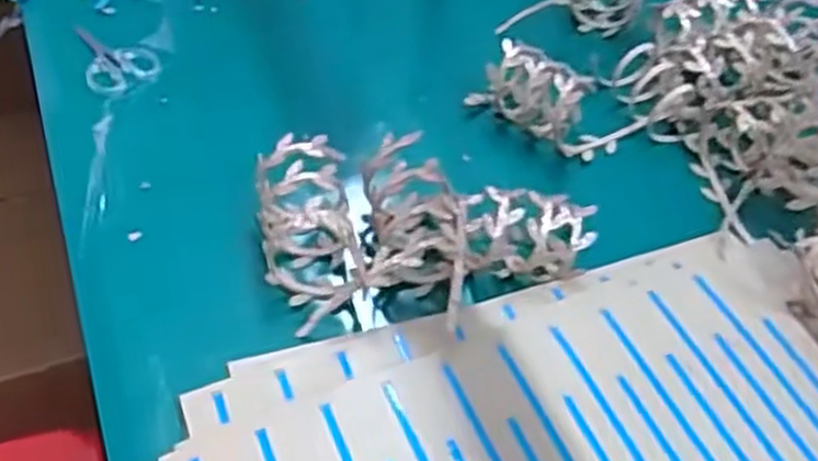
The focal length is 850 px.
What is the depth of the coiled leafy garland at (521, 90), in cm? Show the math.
Edges: (486, 69), (580, 118)
True size ≈ 10.1 cm
Size in pixels = √((580 − 486)² + (118 − 69)²) = 106 px
Distance = focal length × true size / size in pixels = 850 × 10.1 / 106 = 81.0 cm
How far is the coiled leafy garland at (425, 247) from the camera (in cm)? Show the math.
Edges: (260, 226), (597, 209)
True size ≈ 27.3 cm
Size in pixels = √((597 − 260)² + (226 − 209)²) = 337 px
Distance = focal length × true size / size in pixels = 850 × 27.3 / 337 = 68.9 cm
